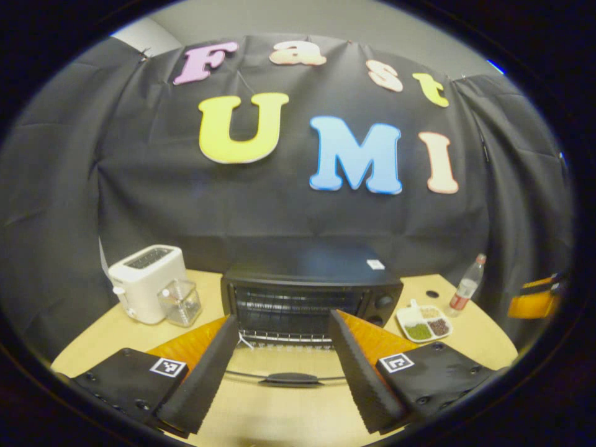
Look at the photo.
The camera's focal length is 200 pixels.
**Tell me the distance from the viewpoint to the surface at (x=160, y=133).**
22.0 in

**Is the surface at (x=253, y=141) farther from the camera than the surface at (x=415, y=251)? Yes or no?**
No

**Give the pixel coordinates of the white toaster.**
(x=148, y=282)

